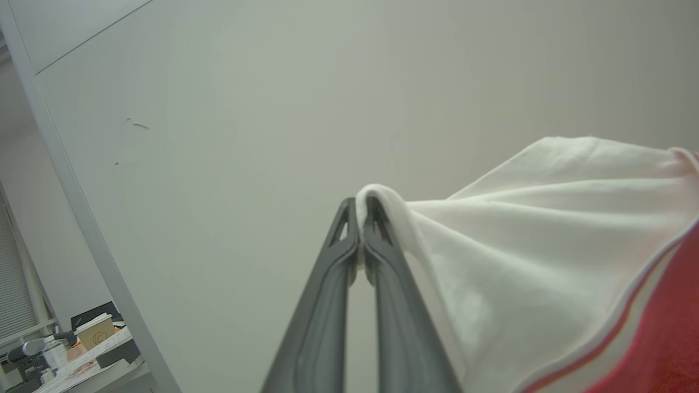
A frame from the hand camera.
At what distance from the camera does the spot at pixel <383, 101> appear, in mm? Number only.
320

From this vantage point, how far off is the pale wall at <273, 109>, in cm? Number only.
31.1

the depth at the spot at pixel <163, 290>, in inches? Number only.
10.0

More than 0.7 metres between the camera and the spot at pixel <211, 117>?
No.

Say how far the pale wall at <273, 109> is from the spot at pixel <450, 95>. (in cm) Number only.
21.6

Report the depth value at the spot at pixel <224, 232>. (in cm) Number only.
27.1

